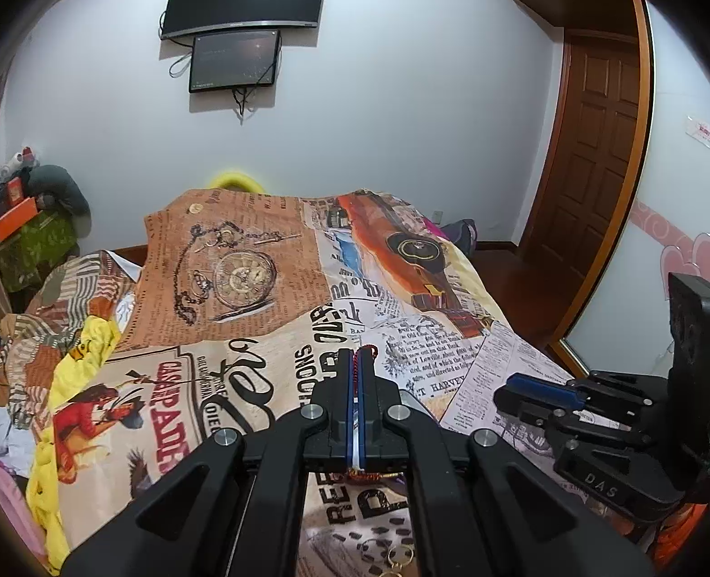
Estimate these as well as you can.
What's the as-the-crow-flies distance from the spot at (x=263, y=449) to the spot at (x=449, y=207) (inches)? Number only.
73.7
From where the camera stands, is the spot at (x=449, y=207) or the spot at (x=209, y=367) closer?
spot at (x=209, y=367)
What's nearer the camera in this picture, the spot at (x=562, y=125) or the spot at (x=263, y=449)?
spot at (x=263, y=449)
If you measured straight from the spot at (x=209, y=367) to the spot at (x=159, y=373) with a ruler, what would you get (inches)? Number only.
3.0
